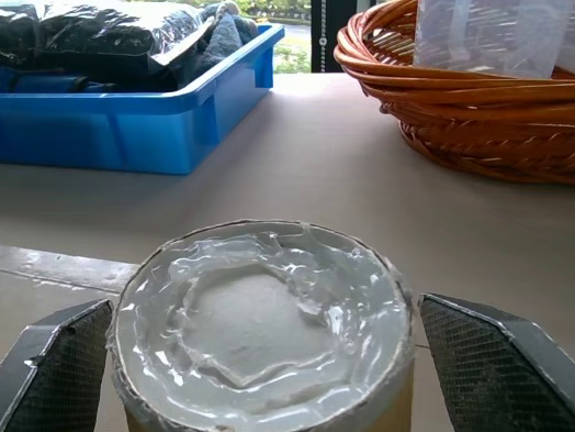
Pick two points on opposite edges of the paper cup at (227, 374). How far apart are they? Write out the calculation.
Real size ≈ 4.7 cm
Endpoints: (113, 374), (412, 374)
Size in the image = 412 − 113 = 299 px
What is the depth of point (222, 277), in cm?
8.6
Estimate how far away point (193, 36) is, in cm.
33.6
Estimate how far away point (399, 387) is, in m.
0.065
